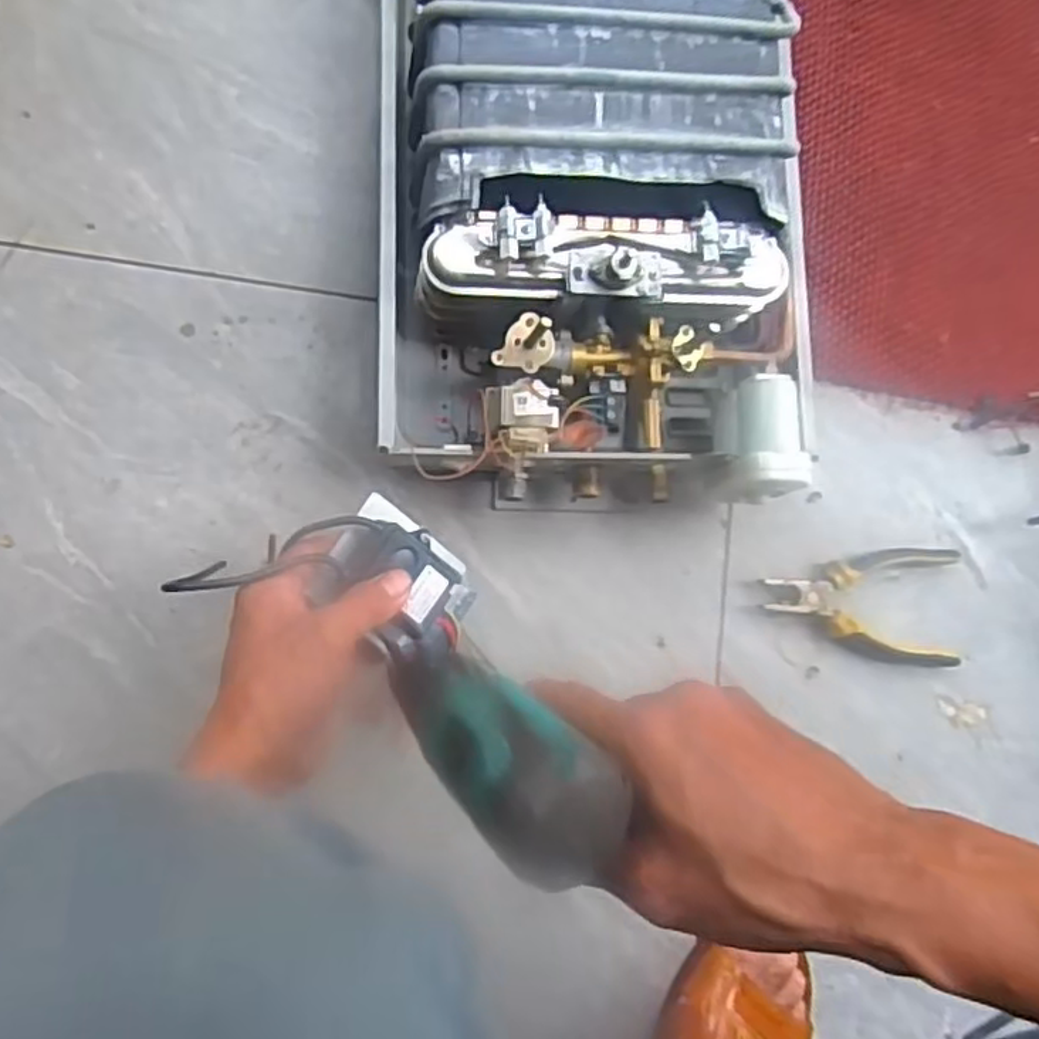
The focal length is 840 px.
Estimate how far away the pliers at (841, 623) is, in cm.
62.4
